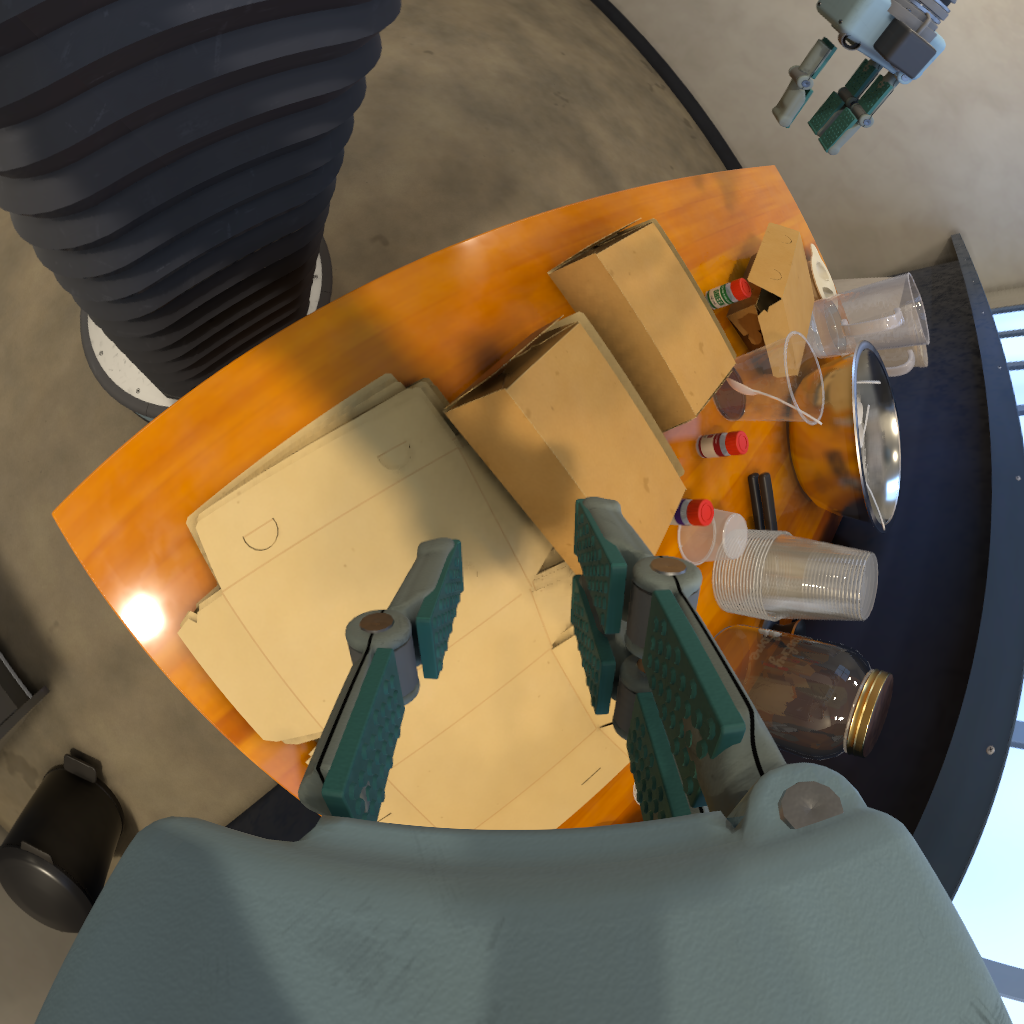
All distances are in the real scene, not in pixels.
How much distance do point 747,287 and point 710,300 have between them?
4.6 cm

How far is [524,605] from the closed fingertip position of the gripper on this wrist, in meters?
0.19

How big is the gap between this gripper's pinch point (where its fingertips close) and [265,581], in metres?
0.18

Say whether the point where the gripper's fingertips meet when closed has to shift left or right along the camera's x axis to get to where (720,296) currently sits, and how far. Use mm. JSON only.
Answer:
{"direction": "right", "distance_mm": 223}

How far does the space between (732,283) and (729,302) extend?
0.90 inches

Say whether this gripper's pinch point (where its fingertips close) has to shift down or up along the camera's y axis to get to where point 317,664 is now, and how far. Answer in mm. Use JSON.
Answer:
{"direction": "down", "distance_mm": 70}

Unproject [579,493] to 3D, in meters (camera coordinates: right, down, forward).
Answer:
(0.040, -0.011, 0.266)

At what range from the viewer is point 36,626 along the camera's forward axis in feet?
1.95

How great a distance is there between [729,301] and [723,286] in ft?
0.06

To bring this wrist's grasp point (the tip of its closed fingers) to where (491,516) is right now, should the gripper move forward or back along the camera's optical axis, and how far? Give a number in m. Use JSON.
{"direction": "forward", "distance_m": 0.172}

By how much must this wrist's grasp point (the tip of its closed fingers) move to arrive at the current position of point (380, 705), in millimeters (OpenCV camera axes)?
(-26, 13, -54)

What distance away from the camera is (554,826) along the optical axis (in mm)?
312

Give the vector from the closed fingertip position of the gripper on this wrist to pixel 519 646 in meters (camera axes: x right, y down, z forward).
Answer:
(0.004, 0.073, 0.184)

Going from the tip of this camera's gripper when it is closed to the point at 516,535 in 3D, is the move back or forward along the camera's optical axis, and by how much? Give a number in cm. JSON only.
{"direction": "forward", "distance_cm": 18.2}

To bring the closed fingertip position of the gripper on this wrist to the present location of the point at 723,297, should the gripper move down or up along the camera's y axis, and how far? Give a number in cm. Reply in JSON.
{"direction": "up", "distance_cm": 25.3}

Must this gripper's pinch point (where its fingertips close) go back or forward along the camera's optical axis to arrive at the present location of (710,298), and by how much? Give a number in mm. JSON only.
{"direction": "forward", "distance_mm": 298}

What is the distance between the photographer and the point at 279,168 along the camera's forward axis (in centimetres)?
25.7

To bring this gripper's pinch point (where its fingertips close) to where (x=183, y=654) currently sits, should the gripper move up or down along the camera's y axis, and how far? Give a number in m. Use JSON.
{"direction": "down", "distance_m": 0.064}

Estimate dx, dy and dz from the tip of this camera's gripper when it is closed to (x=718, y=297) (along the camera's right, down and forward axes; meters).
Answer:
(0.222, -0.255, 0.289)

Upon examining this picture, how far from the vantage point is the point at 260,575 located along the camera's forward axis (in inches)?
9.13
